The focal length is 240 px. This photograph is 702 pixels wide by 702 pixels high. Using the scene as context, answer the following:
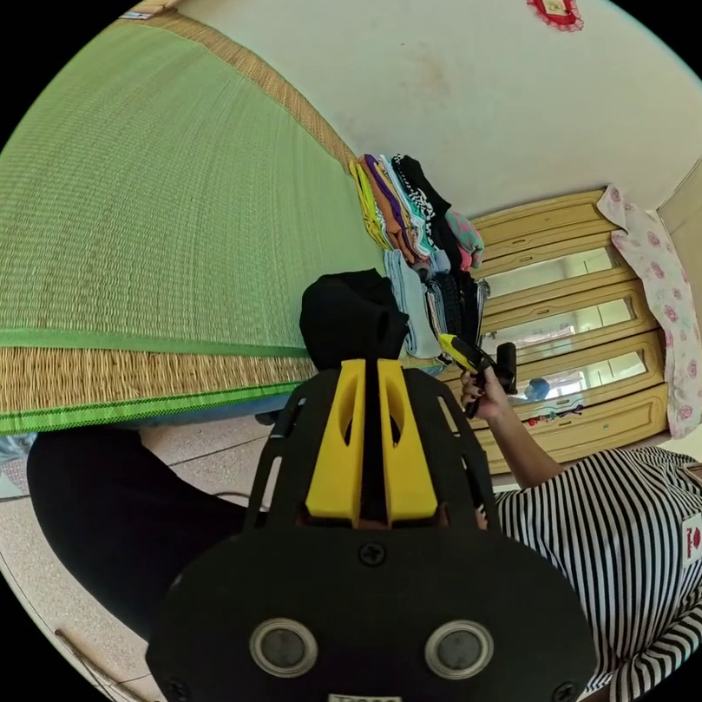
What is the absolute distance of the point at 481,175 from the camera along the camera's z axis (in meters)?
1.359

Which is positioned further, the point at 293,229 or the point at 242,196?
the point at 293,229

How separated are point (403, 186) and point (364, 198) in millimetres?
185

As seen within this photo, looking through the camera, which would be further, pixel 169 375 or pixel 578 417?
pixel 578 417

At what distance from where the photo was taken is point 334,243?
0.671 metres

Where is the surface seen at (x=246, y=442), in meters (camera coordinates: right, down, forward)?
(-0.463, 0.393, 0.972)

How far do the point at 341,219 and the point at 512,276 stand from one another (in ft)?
5.677

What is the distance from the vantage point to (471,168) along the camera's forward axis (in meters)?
1.290

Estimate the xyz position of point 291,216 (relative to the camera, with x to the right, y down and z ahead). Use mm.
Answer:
(-140, -312, 516)

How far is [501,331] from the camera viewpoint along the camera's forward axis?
1793 millimetres

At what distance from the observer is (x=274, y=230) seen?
0.453 m

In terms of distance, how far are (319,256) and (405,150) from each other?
1.159 meters

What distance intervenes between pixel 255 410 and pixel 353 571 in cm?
33.9

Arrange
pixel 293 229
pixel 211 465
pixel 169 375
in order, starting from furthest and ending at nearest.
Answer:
pixel 211 465 > pixel 293 229 > pixel 169 375

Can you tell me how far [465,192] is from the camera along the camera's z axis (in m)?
1.558

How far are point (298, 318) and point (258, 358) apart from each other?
0.129 meters

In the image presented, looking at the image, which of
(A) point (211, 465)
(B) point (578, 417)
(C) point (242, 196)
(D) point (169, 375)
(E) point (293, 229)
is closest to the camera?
(D) point (169, 375)

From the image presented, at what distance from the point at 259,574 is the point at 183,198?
43.8 centimetres

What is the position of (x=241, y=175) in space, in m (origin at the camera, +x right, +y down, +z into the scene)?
(-0.224, -0.353, 0.395)

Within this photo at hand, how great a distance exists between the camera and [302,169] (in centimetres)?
61.0

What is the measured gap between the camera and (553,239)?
151.9 centimetres

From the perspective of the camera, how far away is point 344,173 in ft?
3.009
